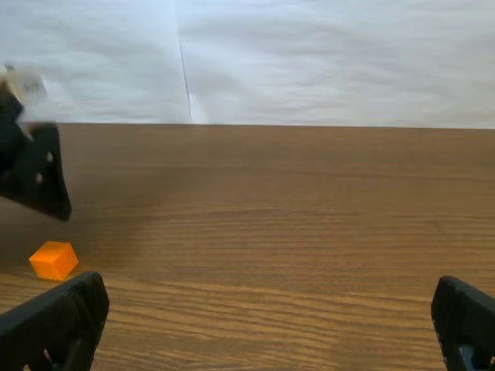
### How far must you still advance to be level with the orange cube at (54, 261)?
about 14.3 cm

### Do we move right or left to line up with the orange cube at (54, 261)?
left

